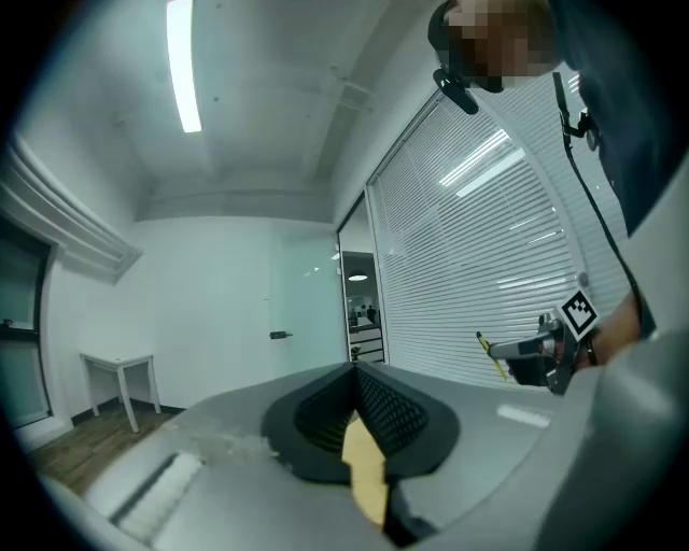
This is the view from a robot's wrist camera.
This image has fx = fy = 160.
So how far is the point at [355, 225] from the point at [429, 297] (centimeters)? ~200.6cm
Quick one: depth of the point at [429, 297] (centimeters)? ~85.0cm
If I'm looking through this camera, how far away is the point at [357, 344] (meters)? ~2.301m
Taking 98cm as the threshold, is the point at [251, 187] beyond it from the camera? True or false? true
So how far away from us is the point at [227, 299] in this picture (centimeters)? ~153.3cm
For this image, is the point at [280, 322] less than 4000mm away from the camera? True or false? true
